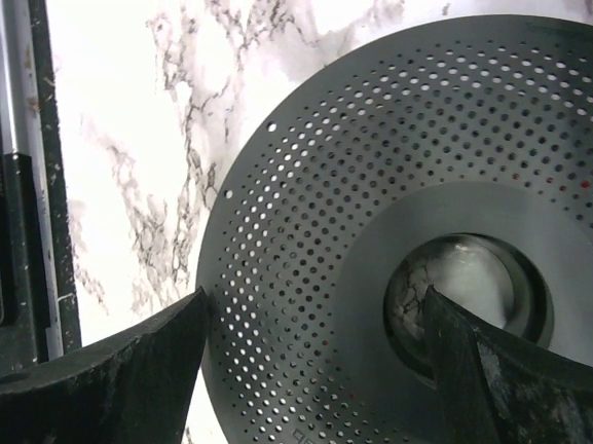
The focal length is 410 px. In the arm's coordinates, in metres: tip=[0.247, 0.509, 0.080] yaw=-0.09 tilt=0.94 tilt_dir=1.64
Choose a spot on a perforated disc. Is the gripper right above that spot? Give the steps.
Perforated disc: at (504, 127)
Spot straight below the gripper: (315, 302)
Gap right in the image ≈ 0.065 m
Gap up in the image ≈ 0.056 m
Image right, in the arm's axes = (cos(yaw), sin(yaw)) = (cos(-0.09), sin(-0.09)) = (0.996, -0.090)
Image up, in the arm's axes = (-sin(yaw), cos(yaw)) = (0.090, 0.996)
Move = gap right × image right + gap up × image up = 0.065 × (0.996, -0.090) + 0.056 × (0.090, 0.996) = (0.070, 0.050) m
Goal = tip + move = (0.247, 0.509) + (0.070, 0.050) = (0.317, 0.559) m
Length of the move = √(0.070² + 0.050²) = 0.086 m
Lined up (within 0.02 m)? 0.086 ≥ 0.02, so no
